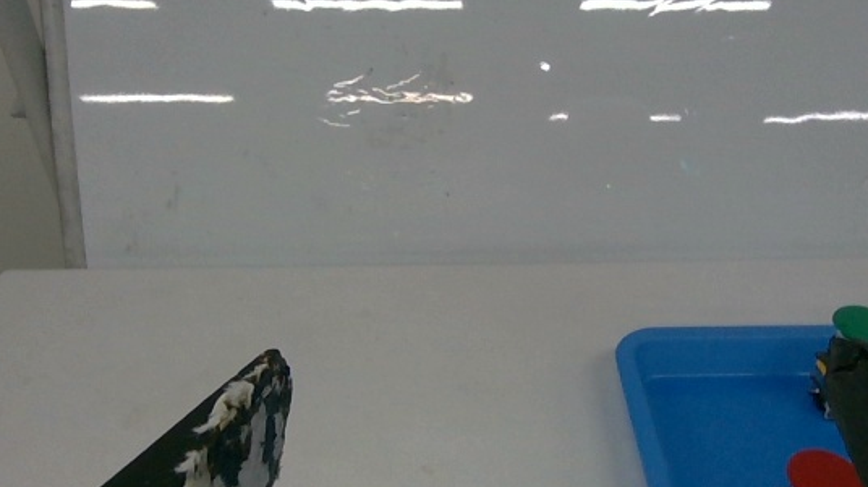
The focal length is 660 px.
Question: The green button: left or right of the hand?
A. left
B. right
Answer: B.

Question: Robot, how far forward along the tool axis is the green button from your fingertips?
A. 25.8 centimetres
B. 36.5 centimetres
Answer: A.

